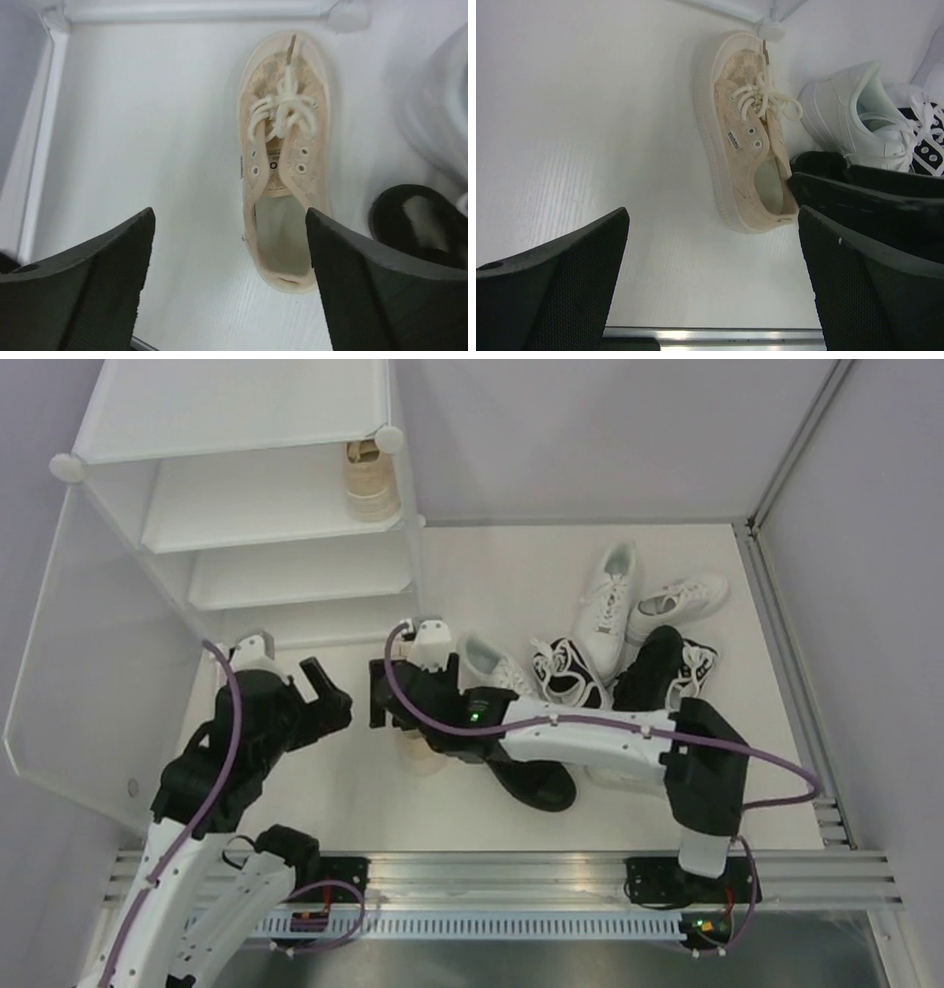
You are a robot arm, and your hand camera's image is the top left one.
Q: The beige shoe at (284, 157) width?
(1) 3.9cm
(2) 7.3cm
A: 2
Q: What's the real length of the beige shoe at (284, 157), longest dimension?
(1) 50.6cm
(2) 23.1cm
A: 2
